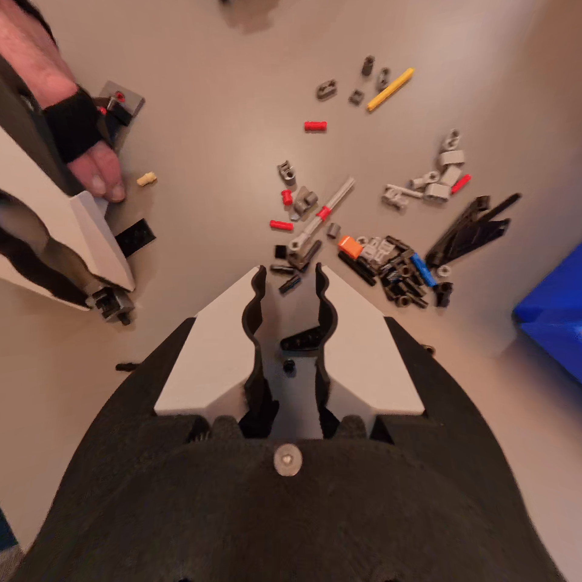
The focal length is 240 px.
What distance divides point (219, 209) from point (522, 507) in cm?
18.5

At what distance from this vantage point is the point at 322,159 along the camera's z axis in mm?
171

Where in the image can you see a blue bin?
[554,315]

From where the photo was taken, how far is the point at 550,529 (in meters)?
0.141

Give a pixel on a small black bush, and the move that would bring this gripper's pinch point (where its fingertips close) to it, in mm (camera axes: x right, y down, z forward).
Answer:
(288, 366), offset (-2, 62, 2)

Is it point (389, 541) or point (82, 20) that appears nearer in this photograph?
point (389, 541)

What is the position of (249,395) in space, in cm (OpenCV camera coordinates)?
(-1.2, 3.0, 7.1)

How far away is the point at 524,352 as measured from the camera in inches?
5.98

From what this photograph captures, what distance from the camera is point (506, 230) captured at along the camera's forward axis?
0.521 feet

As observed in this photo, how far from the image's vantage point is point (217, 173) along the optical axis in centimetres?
17.4

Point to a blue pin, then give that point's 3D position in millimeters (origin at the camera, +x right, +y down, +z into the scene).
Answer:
(423, 269), at (84, -14, 154)

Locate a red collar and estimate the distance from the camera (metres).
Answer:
(321, 214), 0.160 metres

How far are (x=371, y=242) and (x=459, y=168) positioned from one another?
0.081 m

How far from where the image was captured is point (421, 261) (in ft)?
0.507

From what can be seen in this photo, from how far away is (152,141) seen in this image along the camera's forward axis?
0.587ft

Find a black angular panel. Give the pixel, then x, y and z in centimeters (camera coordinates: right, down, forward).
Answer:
(472, 229), at (11.5, -3.9, 15.5)

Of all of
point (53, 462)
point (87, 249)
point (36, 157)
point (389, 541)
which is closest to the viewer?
point (389, 541)

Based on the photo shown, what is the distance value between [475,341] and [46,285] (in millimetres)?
262

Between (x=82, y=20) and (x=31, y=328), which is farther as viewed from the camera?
(x=82, y=20)

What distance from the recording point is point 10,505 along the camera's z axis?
6.25 inches

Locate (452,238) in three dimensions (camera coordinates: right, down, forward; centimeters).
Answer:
(10.2, -3.3, 15.5)

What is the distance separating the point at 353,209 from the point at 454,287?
0.272 feet

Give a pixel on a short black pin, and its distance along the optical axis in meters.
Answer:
[289,282], 0.159 meters
